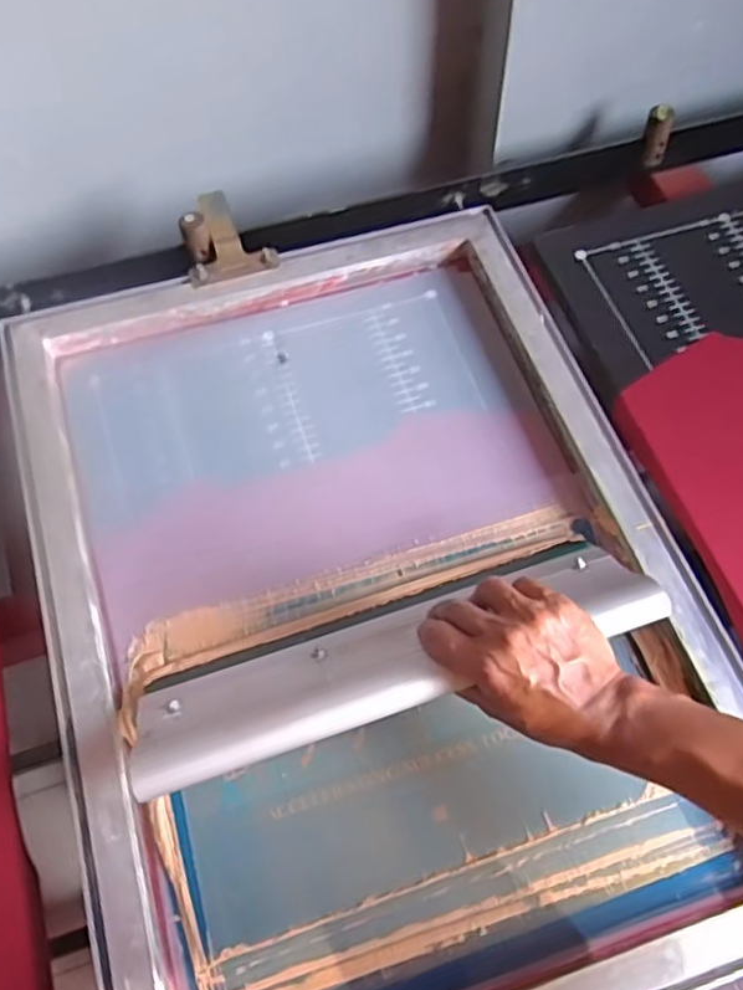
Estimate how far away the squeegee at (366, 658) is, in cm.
51.8
